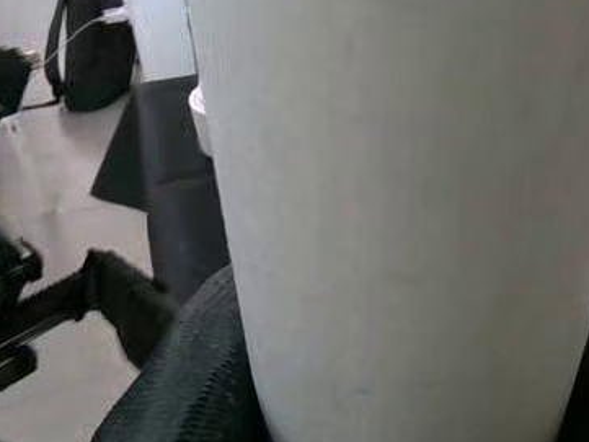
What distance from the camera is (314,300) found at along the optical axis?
0.174ft

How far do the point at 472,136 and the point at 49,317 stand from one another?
0.22 meters

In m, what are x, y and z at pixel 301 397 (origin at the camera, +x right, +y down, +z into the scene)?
(0.001, 0.016, 0.059)

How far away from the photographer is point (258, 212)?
0.175 ft

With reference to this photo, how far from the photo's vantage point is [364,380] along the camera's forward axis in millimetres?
55

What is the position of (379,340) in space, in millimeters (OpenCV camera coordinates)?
(7, 9, 53)

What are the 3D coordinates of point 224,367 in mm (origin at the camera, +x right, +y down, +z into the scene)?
(-7, 14, 66)

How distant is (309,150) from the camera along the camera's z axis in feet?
0.16

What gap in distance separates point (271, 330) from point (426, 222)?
0.057 ft

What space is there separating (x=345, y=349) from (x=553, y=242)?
0.02m

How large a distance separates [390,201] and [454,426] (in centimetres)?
2.2

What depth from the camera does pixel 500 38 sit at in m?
0.04

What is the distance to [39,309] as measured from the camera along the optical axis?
238mm

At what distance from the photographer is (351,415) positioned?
0.06 metres

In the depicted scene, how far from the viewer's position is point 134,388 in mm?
67

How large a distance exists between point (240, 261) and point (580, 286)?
2.9 centimetres

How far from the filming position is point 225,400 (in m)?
0.06
